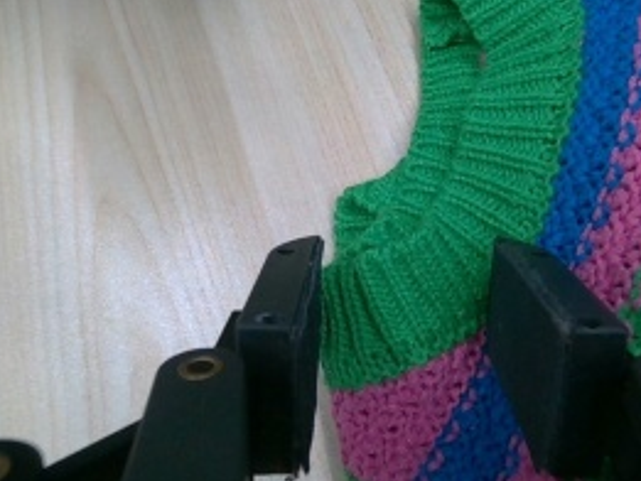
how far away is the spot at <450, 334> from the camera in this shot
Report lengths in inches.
3.6 inches
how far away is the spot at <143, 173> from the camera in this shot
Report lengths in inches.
5.6 inches
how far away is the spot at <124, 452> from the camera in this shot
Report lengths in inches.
2.5 inches
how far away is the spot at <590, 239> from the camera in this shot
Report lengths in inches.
3.5 inches
